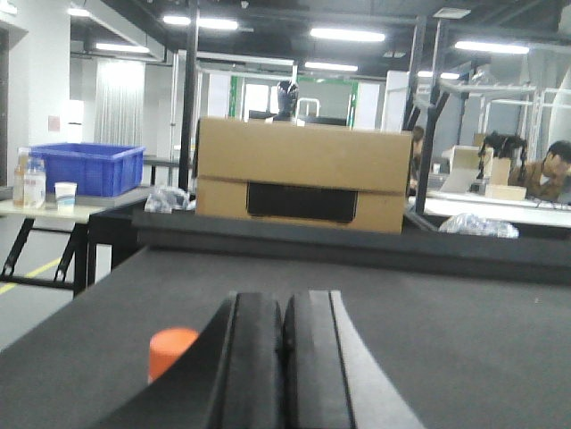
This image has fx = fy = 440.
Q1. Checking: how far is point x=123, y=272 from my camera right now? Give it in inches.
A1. about 32.2 in

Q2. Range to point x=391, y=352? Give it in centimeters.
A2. about 57.6 cm

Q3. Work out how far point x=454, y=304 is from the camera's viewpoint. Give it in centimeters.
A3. about 76.8 cm

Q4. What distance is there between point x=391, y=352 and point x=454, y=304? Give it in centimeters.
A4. about 25.0 cm

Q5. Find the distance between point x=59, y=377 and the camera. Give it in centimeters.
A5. about 47.0 cm

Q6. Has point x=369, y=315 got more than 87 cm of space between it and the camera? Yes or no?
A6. no

